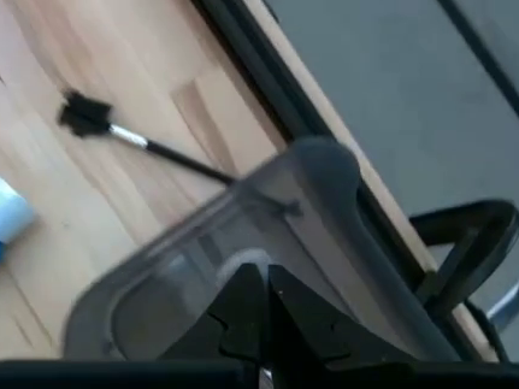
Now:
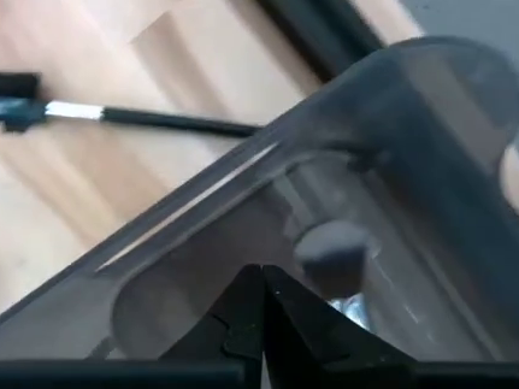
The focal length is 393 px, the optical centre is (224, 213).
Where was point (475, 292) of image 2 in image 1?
[368, 283]
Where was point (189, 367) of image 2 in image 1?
on the gripper
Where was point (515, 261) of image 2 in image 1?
[391, 264]
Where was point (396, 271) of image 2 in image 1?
[324, 265]
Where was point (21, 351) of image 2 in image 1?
[56, 295]
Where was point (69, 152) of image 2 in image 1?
[118, 156]
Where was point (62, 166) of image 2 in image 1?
[111, 165]
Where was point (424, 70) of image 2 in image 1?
[343, 146]
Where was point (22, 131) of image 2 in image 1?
[87, 137]
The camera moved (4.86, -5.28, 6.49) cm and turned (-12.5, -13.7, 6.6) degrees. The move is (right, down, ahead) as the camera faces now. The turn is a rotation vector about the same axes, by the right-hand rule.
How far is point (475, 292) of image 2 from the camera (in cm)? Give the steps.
Same point in image 1: (368, 283)
Lens distortion: small
Corrected for the turn = (368, 283) rotated by (12.5, 13.7, -6.6) degrees = (488, 175)
Shift in y = 175 - 292 = -117 px
Pixels from centre = 175 - 213 = -38 px
Depth = (focal length × move down - pixels from centre × move ahead) / shift = (393 × (-5.28) - (-38) × 6.49) / (-117) = (-2075.04 - (-246.62)) / (-117) = -1828.42 / (-117) = 15.6 cm
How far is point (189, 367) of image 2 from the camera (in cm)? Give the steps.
Same point in image 1: it moves with the camera, so can't triangulate
Depth by eye ≈ 3.5 cm
